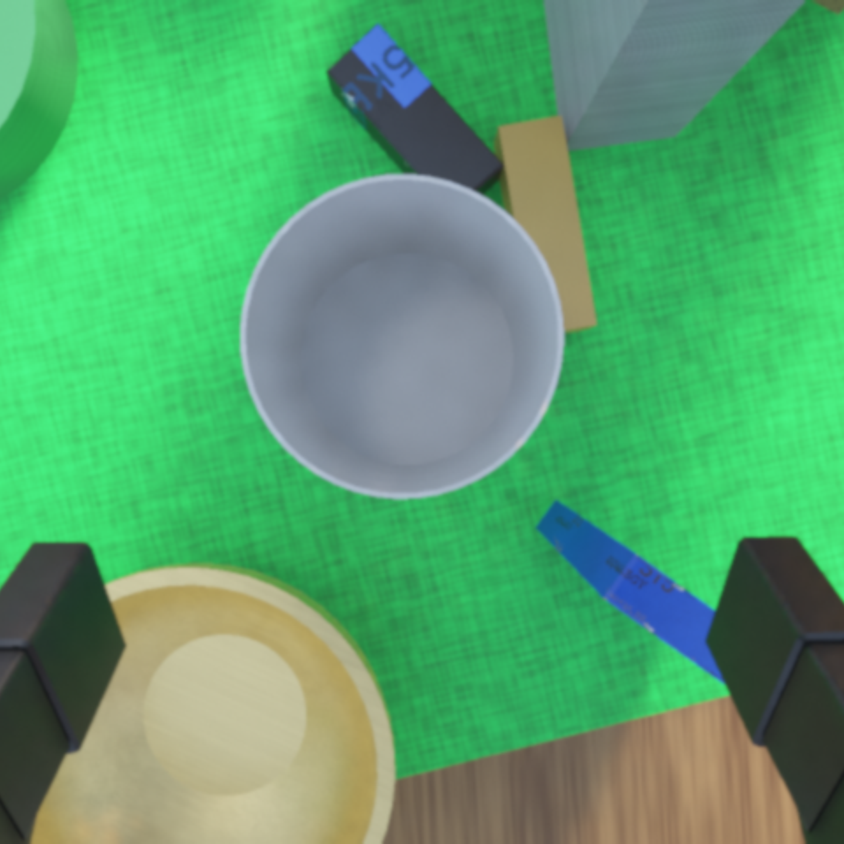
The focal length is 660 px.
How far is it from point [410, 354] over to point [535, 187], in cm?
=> approximately 6.3 centimeters
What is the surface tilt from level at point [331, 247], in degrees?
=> approximately 90°
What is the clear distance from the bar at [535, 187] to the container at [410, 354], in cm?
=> approximately 0.4 centimeters
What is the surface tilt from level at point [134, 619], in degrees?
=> approximately 44°
